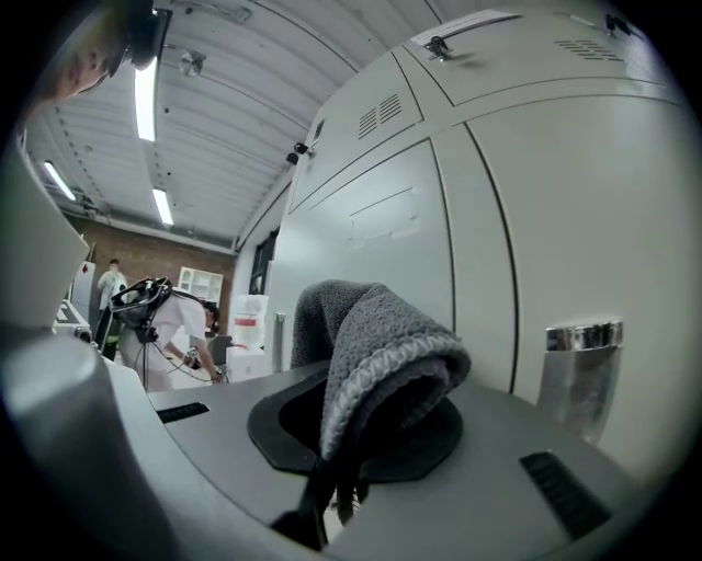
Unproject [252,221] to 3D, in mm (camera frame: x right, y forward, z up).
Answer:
(-1938, 2720, 1082)

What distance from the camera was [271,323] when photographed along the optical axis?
0.803ft

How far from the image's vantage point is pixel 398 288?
104 mm

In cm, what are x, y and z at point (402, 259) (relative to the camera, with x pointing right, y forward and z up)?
(3.0, 10.6, 1.3)

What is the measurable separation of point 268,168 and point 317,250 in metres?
2.35

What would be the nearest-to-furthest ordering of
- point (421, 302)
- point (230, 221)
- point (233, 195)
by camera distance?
1. point (421, 302)
2. point (233, 195)
3. point (230, 221)

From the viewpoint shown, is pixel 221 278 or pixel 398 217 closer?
pixel 398 217

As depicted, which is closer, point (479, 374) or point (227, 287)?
point (479, 374)

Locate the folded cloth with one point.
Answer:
(378, 352)

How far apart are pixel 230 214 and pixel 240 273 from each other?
50.36 inches

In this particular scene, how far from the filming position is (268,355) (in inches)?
9.35

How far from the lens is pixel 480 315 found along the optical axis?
0.226ft

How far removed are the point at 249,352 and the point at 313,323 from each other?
4.819ft

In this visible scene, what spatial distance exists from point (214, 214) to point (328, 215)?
379.5 centimetres

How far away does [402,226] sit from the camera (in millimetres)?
111

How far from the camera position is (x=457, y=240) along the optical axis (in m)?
0.08

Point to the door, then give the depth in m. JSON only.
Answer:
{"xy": [384, 220], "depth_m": 0.122}

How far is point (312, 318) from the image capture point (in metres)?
0.12

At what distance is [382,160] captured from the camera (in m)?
0.14
